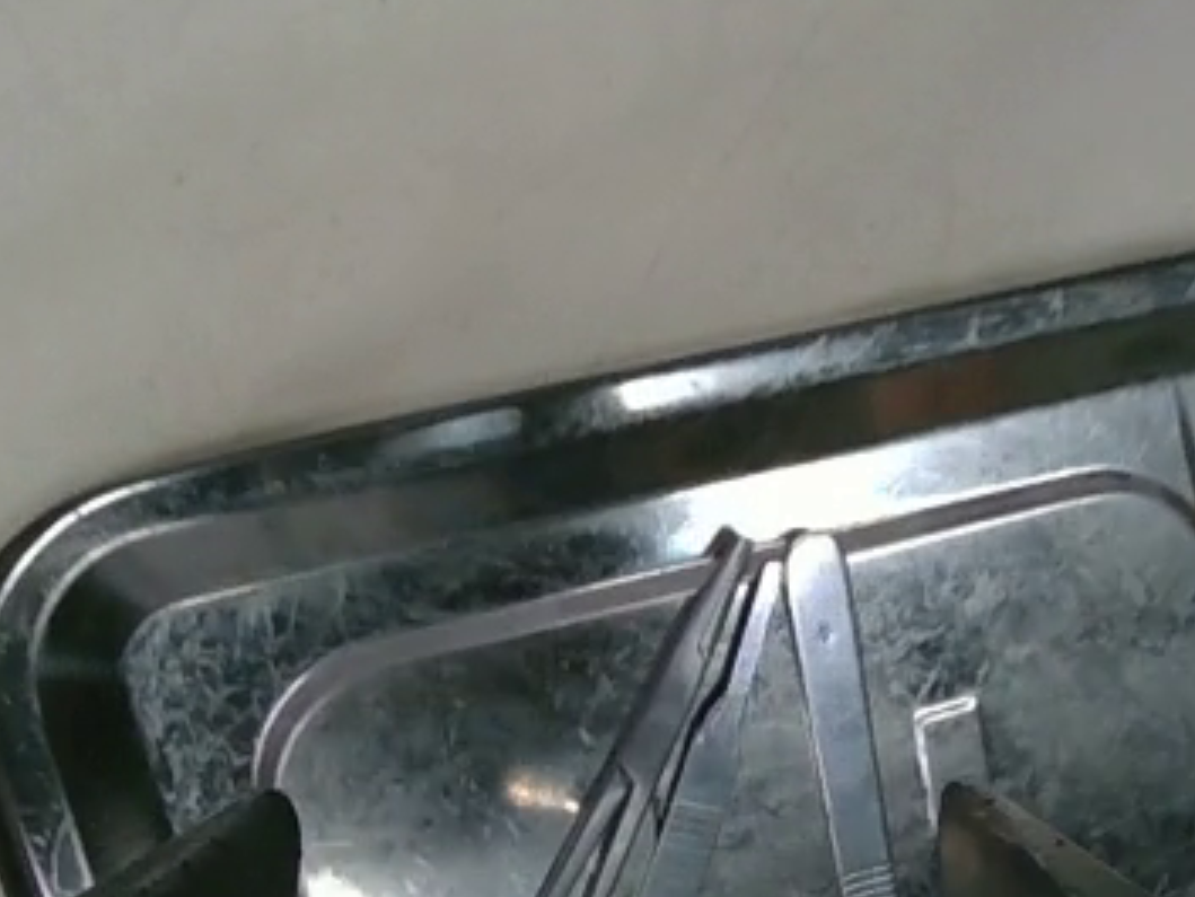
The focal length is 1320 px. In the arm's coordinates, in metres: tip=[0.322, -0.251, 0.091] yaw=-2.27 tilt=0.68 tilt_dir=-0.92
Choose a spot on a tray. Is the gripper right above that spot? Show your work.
Tray: pixel (394, 624)
Where the gripper would land: (562, 660)
Error right in the picture ≈ -0.026 m
Error up in the picture ≈ 0.007 m
Picture right, in the arm's axes = (cos(yaw), sin(yaw)) = (cos(-2.27), sin(-2.27)) = (-0.644, -0.765)
Picture up, in the arm's axes = (-sin(yaw), cos(yaw)) = (0.765, -0.644)
Move = error right * picture right + error up * picture up = -0.026 * (-0.644, -0.765) + 0.007 * (0.765, -0.644) = (0.022, 0.015) m
Goal = tip + move = (0.322, -0.251) + (0.022, 0.015) = (0.344, -0.236) m
Length of the move = sqrt(0.022^2 + 0.015^2) = 0.027 m
Lined up (within 0.02 m)? 0.027 >= 0.02, so no
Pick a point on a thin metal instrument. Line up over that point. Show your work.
Thin metal instrument: pixel (817, 577)
Where the gripper would land: (562, 660)
Error right in the picture ≈ 0.043 m
Error up in the picture ≈ 0.013 m
Picture right, in the arm's axes = (cos(yaw), sin(yaw)) = (cos(-2.27), sin(-2.27)) = (-0.644, -0.765)
Picture up, in the arm's axes = (-sin(yaw), cos(yaw)) = (0.765, -0.644)
Move = error right * picture right + error up * picture up = 0.043 * (-0.644, -0.765) + 0.013 * (0.765, -0.644) = (-0.018, -0.041) m
Goal = tip + move = (0.322, -0.251) + (-0.018, -0.041) = (0.304, -0.292) m
Length of the move = sqrt((-0.018)^2 + (-0.041)^2) = 0.045 m
Lined up to begin with (within 0.02 m)? 0.045 >= 0.02, so no
